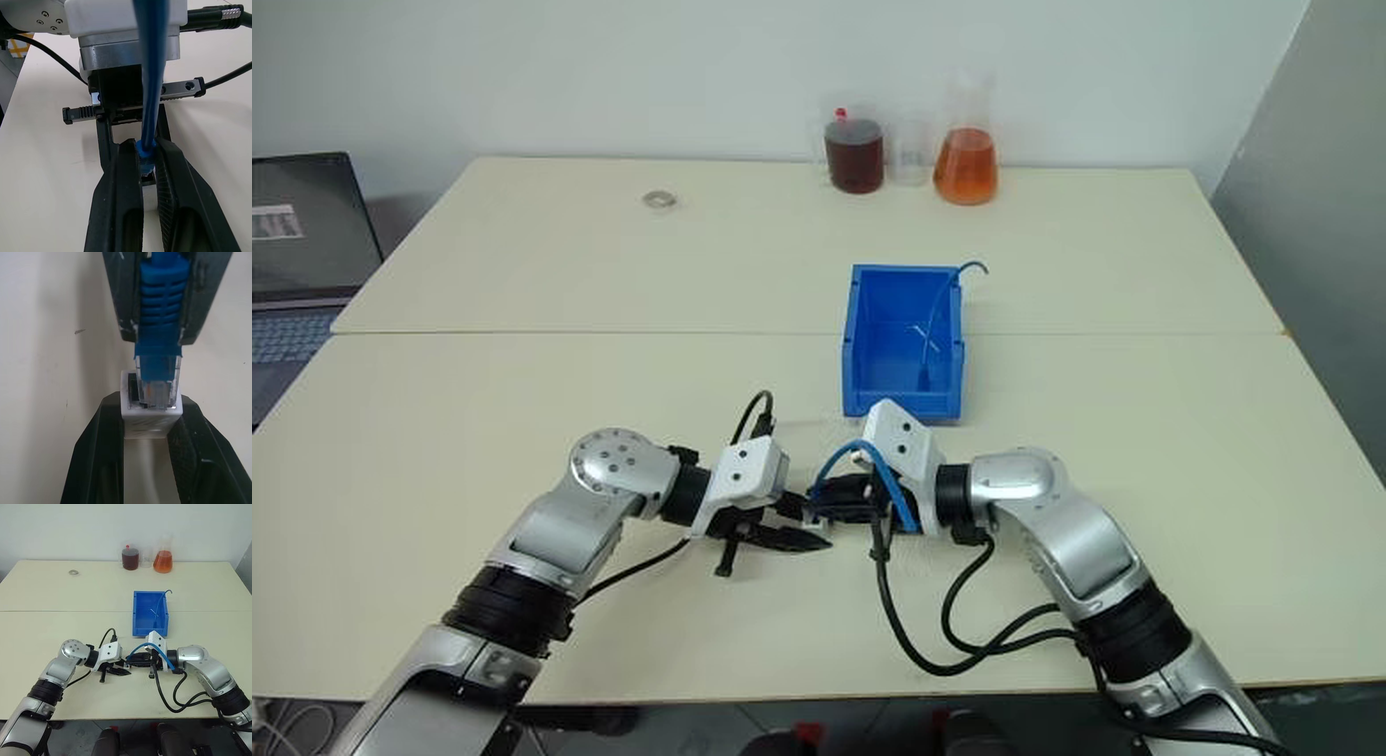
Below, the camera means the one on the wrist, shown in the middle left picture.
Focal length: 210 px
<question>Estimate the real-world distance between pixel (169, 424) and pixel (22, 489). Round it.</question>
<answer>Around 7 cm.</answer>
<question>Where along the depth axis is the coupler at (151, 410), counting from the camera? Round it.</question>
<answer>7 cm from the camera.</answer>
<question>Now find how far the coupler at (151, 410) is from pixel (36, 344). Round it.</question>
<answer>Just about 9 cm.</answer>
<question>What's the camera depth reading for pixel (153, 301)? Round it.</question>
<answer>I'd say 5 cm.</answer>
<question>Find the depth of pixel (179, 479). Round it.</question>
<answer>Looks like 7 cm.</answer>
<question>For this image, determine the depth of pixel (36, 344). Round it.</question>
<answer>13 cm, roughly.</answer>
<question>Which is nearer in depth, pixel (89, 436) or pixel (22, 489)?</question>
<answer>It's pixel (89, 436).</answer>
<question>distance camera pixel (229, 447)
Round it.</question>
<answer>Around 6 cm.</answer>
